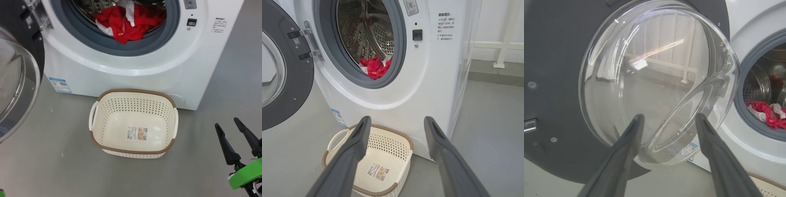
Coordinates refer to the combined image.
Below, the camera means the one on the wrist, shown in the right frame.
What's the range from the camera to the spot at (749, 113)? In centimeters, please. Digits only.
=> 42.7
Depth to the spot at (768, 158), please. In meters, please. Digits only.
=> 0.410
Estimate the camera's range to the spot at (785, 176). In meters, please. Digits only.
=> 0.387
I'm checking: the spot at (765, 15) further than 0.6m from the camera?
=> no
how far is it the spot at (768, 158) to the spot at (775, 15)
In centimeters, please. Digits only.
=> 44.8
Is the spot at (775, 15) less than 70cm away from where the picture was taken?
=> yes
